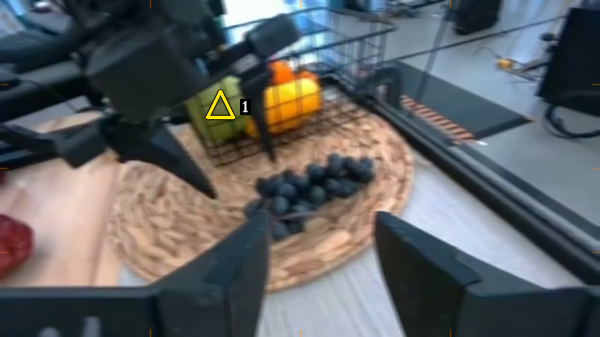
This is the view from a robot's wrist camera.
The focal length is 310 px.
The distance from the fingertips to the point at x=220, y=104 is 266 mm.
